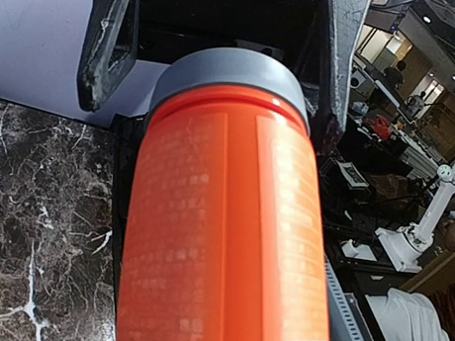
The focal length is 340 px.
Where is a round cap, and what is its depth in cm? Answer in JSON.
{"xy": [216, 66], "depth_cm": 8.6}
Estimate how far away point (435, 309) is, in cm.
82.1
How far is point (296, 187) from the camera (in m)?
0.073
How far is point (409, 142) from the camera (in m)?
3.872
